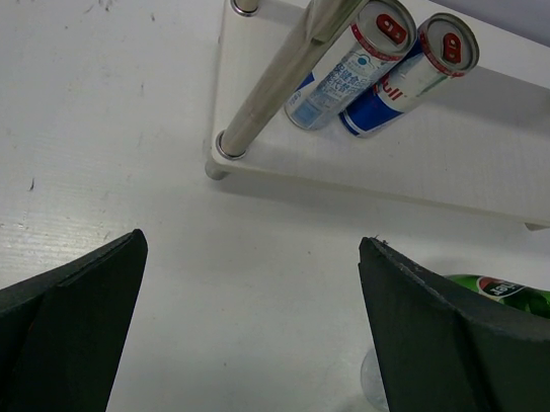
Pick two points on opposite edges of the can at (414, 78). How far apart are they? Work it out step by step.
Real size: about 13.5 cm
Endpoints: (357, 136), (467, 26)
Apparent size = sqrt((467 - 357)^2 + (136 - 26)^2) = 156 px
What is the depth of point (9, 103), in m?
0.363
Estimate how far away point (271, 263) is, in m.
0.413
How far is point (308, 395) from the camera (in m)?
0.391
